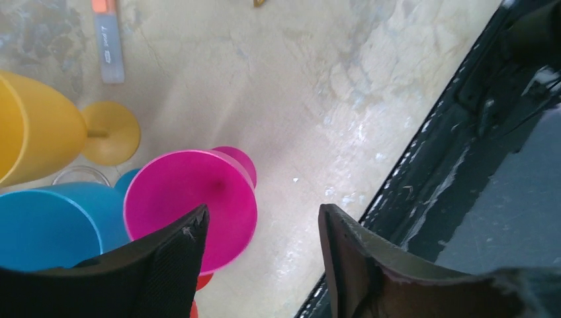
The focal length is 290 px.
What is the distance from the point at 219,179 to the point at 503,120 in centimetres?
36.1

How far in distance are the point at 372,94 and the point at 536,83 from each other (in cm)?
20.6

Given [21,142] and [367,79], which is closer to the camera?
[21,142]

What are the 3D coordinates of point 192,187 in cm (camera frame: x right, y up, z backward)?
(-6.5, -1.8, -20.0)

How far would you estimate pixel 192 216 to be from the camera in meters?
0.12

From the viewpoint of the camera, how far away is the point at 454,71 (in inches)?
13.91

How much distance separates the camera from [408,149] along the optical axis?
35.7 centimetres

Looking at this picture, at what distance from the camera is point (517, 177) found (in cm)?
36.3

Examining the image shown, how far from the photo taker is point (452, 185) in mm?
358

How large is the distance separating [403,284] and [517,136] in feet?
1.34

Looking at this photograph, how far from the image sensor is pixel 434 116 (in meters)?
0.35

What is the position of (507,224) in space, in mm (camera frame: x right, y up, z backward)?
(292, -82, -369)

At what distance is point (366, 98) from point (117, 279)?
0.33 m

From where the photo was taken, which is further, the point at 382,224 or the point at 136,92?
the point at 382,224

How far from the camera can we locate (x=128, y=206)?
0.18 metres

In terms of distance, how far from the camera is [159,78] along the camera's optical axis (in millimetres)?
329

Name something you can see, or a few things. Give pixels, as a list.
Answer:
- yellow glass (33, 132)
- blue glass (52, 222)
- magenta glass (192, 192)
